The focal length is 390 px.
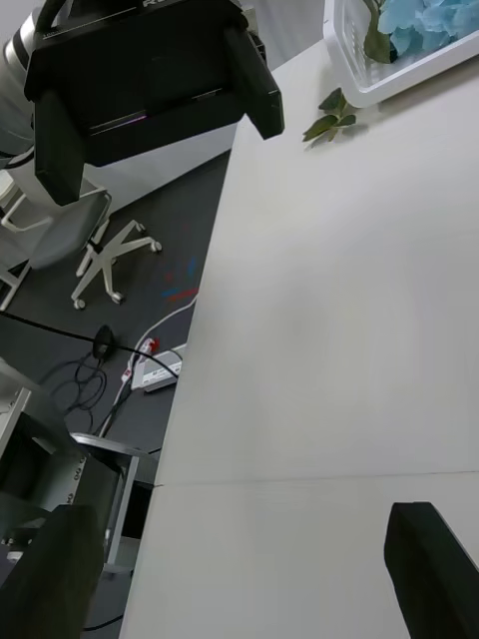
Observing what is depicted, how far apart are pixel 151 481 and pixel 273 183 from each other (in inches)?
20.88

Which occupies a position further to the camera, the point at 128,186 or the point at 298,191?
the point at 128,186

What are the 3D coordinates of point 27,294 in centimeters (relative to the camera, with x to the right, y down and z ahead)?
(-175.7, -22.8, 331.3)

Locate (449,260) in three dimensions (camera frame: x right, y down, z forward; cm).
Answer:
(19.4, -5.5, 35.1)

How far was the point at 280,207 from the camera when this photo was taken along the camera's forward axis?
21.73 inches

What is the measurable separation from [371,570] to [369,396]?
0.12 meters

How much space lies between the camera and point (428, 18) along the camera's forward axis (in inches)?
18.72

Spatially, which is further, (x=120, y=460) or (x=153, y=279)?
(x=153, y=279)

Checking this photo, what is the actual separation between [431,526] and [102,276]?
271.9 centimetres

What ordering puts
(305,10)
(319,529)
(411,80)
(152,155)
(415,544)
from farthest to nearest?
(152,155)
(305,10)
(411,80)
(319,529)
(415,544)

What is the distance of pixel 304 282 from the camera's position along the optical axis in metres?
0.44

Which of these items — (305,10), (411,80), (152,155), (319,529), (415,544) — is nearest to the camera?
(415,544)

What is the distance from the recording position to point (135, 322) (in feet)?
6.78

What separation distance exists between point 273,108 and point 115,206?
324.7cm

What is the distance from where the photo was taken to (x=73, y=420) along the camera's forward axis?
185.9 centimetres

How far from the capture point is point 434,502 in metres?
0.26

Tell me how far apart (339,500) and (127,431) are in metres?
1.44

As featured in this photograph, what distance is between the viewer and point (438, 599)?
3.14 inches

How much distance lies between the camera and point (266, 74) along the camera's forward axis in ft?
0.56

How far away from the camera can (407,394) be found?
0.30 metres

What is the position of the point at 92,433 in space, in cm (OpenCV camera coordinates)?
(-62.7, 49.8, 172.4)

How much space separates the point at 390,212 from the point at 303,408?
23.8 centimetres
